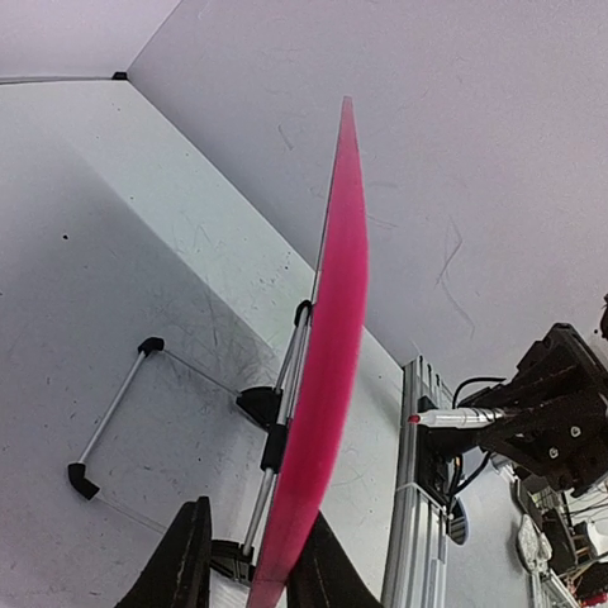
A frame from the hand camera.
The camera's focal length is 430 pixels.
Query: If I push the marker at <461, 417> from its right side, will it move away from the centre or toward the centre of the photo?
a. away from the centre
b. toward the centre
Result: b
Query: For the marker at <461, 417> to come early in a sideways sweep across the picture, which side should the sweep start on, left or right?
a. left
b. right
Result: b
